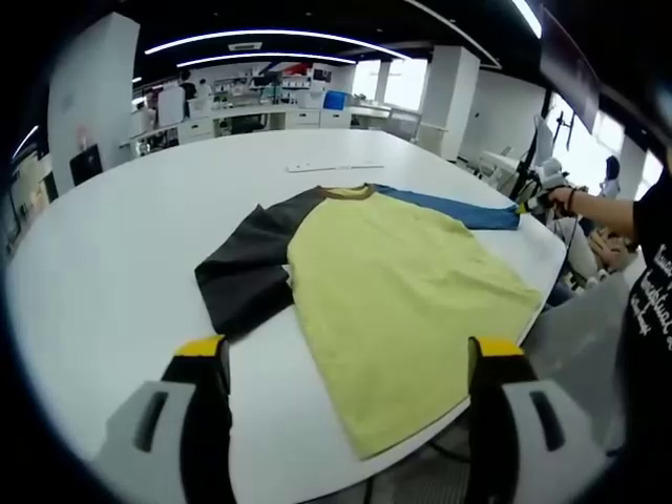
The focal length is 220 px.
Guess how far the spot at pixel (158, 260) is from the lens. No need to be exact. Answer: 25 cm
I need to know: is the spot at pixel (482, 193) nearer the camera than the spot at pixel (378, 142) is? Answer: yes
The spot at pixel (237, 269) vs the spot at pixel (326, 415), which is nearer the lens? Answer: the spot at pixel (326, 415)
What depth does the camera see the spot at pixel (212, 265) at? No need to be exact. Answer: 25 cm
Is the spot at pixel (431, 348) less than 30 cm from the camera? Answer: yes
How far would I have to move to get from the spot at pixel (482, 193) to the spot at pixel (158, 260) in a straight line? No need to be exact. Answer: 88 cm
